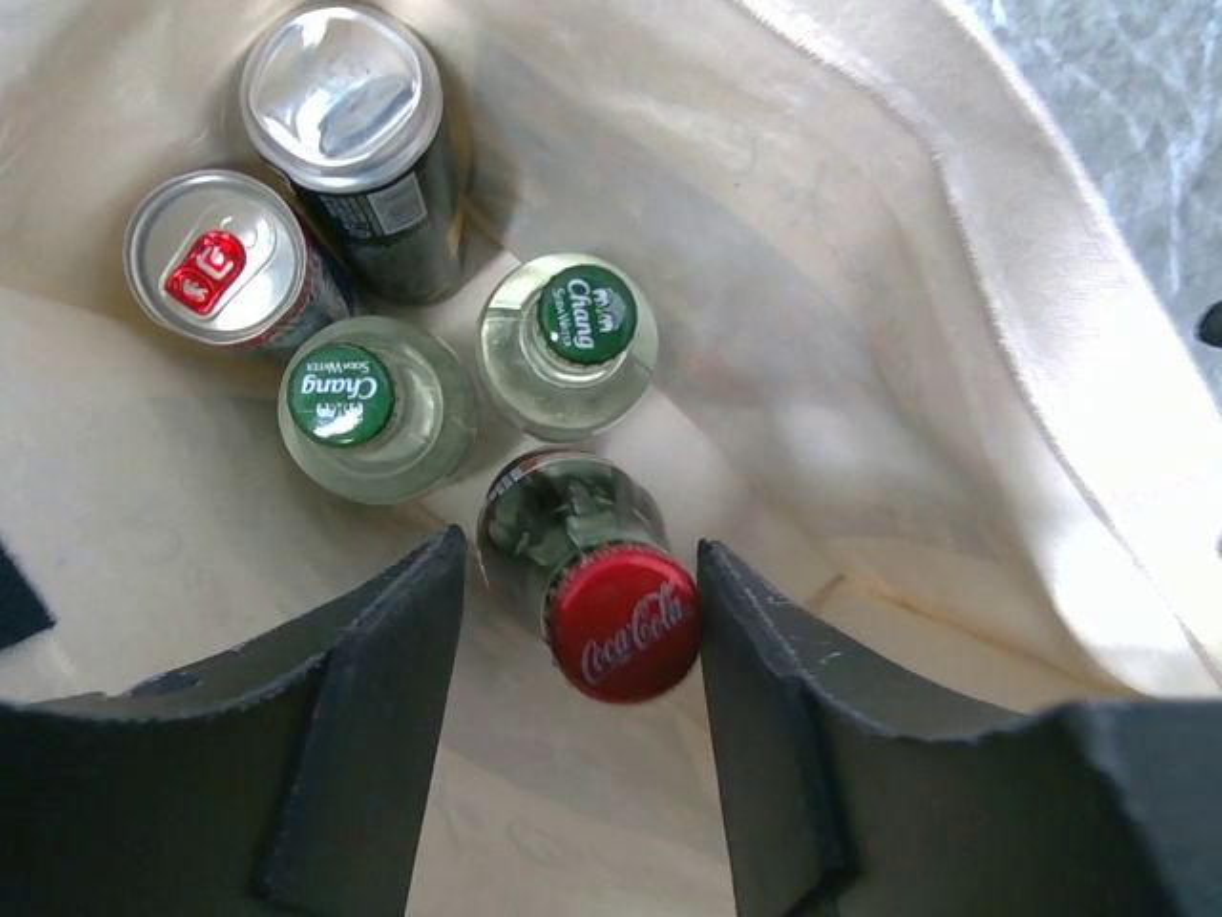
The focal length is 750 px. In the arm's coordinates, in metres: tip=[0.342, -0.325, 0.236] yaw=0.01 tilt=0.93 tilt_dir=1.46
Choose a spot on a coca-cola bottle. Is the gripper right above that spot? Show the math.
Coca-cola bottle: at (545, 507)
Going straight down, the gripper lands at: (578, 552)
Gap right in the picture ≈ -0.004 m
Gap up in the picture ≈ 0.008 m
Picture right, in the arm's axes = (cos(yaw), sin(yaw)) = (cos(0.01), sin(0.01)) = (1.000, 0.010)
Picture up, in the arm's axes = (-sin(yaw), cos(yaw)) = (-0.010, 1.000)
Move = gap right × picture right + gap up × picture up = -0.004 × (1.000, 0.010) + 0.008 × (-0.010, 1.000) = (-0.004, 0.008) m
Target = tip + move = (0.342, -0.325) + (-0.004, 0.008) = (0.338, -0.317) m
Distance to move = √((-0.004)² + 0.008²) = 0.009 m
Lined up (within 0.02 m)? 0.009 < 0.02, so yes
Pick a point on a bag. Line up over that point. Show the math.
Bag: at (902, 409)
Going straight down, the gripper lands at: (578, 552)
Gap right in the picture ≈ 0.110 m
Gap up in the picture ≈ 0.039 m
Picture right, in the arm's axes = (cos(yaw), sin(yaw)) = (cos(0.01), sin(0.01)) = (1.000, 0.010)
Picture up, in the arm's axes = (-sin(yaw), cos(yaw)) = (-0.010, 1.000)
Move = gap right × picture right + gap up × picture up = 0.110 × (1.000, 0.010) + 0.039 × (-0.010, 1.000) = (0.110, 0.040) m
Target = tip + move = (0.342, -0.325) + (0.110, 0.040) = (0.452, -0.285) m
Distance to move = √(0.110² + 0.040²) = 0.117 m
Lined up to begin with (within 0.02 m)? 0.117 ≥ 0.02, so no
